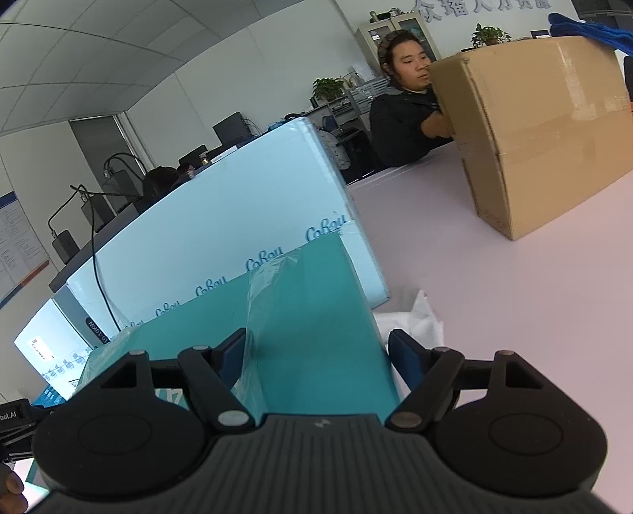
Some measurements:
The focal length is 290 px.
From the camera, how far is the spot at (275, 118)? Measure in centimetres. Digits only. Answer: 339.7
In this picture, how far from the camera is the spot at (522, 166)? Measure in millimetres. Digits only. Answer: 314
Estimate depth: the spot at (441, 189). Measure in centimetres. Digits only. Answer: 63.1
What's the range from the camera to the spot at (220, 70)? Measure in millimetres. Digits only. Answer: 3088
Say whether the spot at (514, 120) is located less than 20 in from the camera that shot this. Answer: yes
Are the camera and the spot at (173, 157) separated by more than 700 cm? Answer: no
